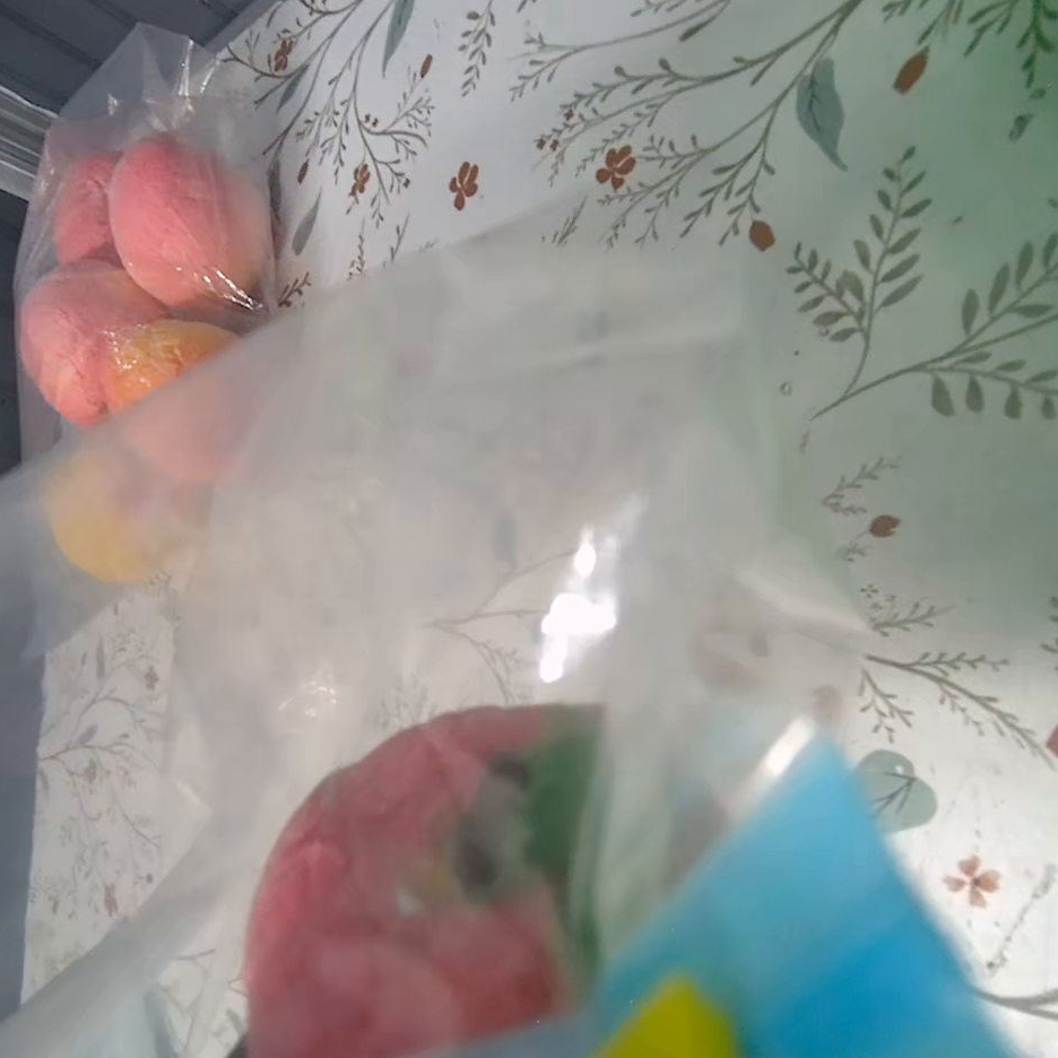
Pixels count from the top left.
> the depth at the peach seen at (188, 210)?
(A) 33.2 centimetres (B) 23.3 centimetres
(A)
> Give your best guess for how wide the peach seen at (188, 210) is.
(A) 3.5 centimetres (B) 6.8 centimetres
(B)
